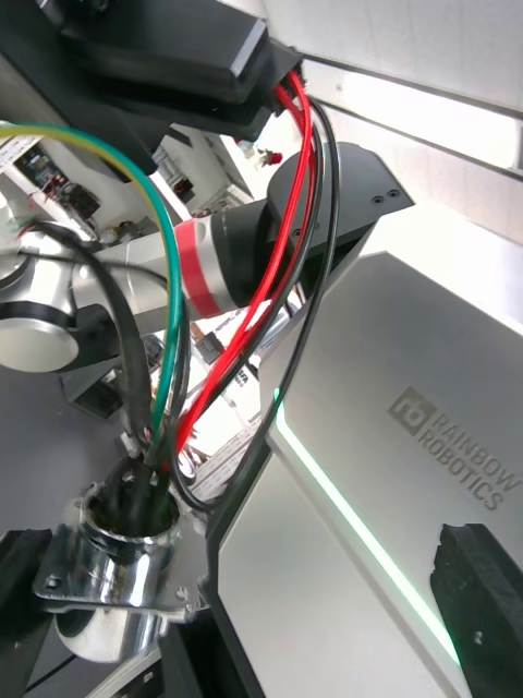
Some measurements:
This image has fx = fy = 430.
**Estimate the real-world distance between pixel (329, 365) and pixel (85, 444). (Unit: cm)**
242.9 centimeters

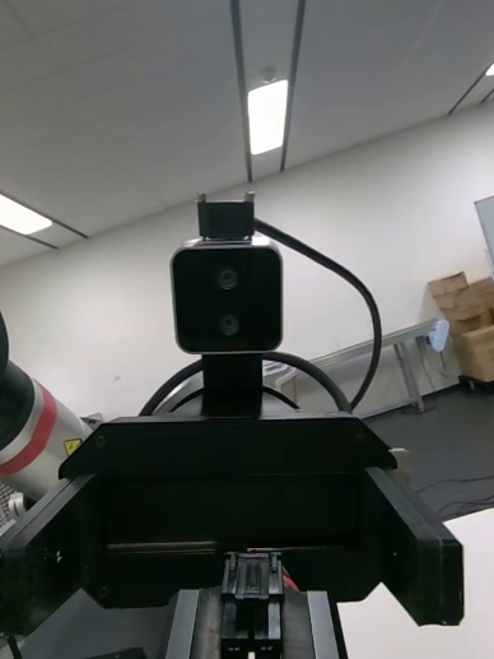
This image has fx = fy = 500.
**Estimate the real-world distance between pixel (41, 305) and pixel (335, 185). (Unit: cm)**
315.2 centimeters

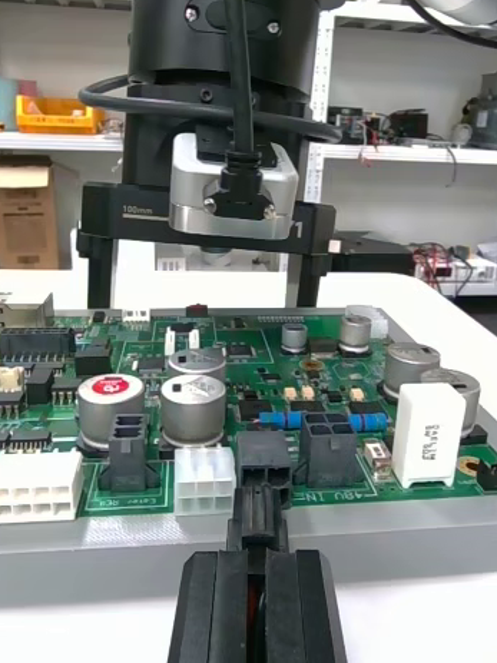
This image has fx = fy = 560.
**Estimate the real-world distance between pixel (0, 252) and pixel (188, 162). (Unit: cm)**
238.9 centimeters

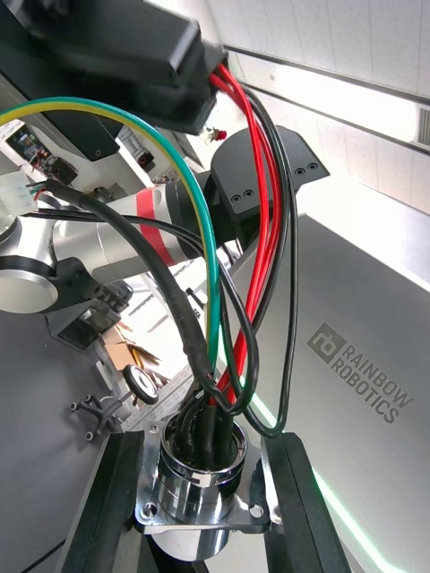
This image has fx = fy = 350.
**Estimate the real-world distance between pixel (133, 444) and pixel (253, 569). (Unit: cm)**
16.1 centimeters

